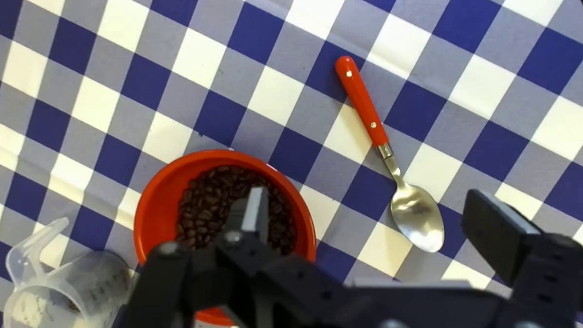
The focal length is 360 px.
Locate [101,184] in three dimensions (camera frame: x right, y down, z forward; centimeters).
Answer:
(-20.0, 2.1, 38.0)

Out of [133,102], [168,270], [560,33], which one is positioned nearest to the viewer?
[168,270]

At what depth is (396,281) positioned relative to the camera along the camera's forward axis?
35.6cm

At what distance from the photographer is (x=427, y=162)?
330mm

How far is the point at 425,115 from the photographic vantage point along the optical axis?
0.32 metres

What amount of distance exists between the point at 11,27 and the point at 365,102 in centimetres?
35.8

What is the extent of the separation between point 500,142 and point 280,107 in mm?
200

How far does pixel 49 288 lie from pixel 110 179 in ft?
0.37

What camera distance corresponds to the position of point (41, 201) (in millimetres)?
394

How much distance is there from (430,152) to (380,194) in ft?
0.20

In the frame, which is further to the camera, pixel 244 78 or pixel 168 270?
pixel 244 78

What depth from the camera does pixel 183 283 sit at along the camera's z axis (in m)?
0.09

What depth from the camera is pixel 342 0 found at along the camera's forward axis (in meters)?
0.31

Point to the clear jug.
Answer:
(94, 280)

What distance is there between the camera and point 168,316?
0.08 m

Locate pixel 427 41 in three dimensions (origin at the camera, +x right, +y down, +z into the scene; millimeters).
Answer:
(119, -107, 310)

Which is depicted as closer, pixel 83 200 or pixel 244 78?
pixel 244 78

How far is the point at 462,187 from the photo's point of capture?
1.082 feet

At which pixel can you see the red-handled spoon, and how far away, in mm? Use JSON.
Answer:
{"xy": [384, 148], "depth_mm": 325}
